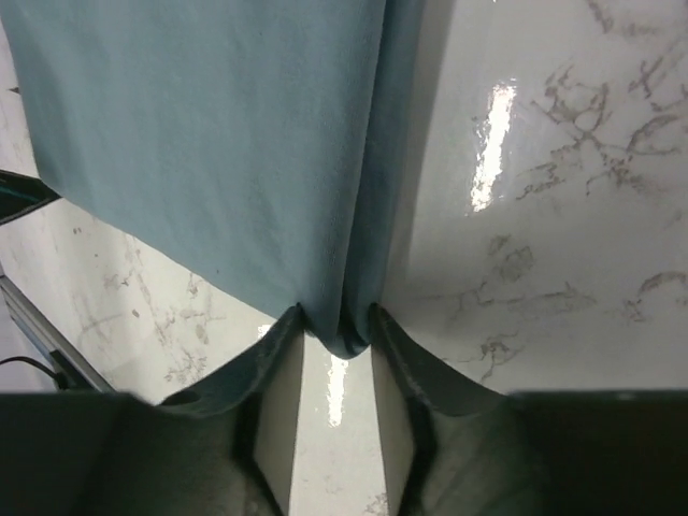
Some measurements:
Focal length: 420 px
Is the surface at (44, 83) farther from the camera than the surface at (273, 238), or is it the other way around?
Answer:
the surface at (44, 83)
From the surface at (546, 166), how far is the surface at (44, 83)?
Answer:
~261mm
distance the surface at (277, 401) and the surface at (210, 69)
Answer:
~124mm
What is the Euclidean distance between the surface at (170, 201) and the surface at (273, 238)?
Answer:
~75mm
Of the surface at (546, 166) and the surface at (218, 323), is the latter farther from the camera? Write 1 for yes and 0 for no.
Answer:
1
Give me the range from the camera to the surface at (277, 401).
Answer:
~86mm
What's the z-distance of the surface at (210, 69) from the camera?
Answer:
~152mm
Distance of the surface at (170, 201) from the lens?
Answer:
~203mm
